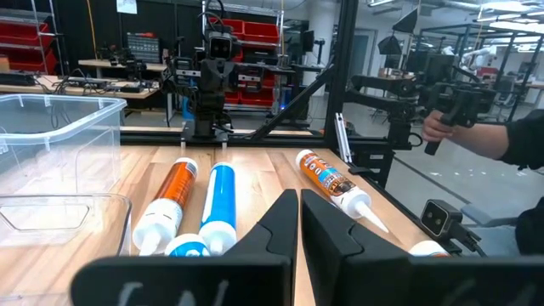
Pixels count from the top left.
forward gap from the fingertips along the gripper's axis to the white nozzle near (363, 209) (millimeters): 287
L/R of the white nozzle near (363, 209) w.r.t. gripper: right
